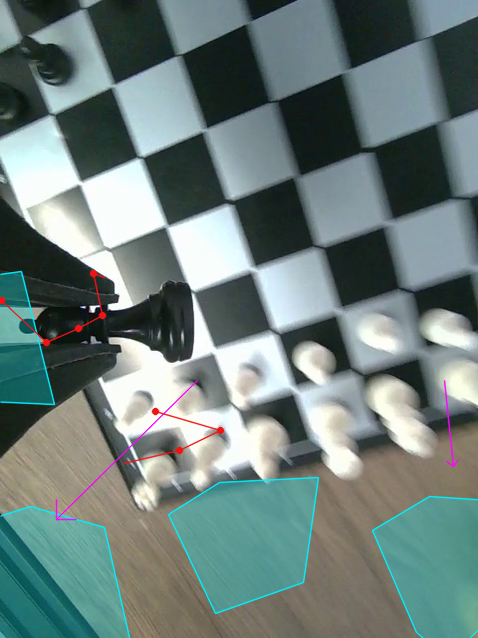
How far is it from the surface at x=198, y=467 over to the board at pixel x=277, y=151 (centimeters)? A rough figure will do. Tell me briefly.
Straight line: 16cm.
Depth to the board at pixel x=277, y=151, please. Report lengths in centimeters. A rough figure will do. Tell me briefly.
17cm from the camera.
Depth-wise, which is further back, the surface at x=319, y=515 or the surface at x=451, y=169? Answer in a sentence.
The surface at x=319, y=515 sits farther back.
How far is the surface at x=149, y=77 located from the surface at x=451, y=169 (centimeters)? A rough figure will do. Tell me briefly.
Roughly 14cm.
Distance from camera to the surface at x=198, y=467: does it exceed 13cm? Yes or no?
Yes.
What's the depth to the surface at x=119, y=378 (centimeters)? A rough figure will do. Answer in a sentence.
It's about 20cm away.
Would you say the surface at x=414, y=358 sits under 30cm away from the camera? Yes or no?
Yes.
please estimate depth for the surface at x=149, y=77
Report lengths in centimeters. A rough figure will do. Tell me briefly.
About 17cm from the camera.
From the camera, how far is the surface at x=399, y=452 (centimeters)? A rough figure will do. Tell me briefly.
About 22cm from the camera.
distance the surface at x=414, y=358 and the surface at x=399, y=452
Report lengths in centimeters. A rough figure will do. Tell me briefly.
About 6cm, straight-line.
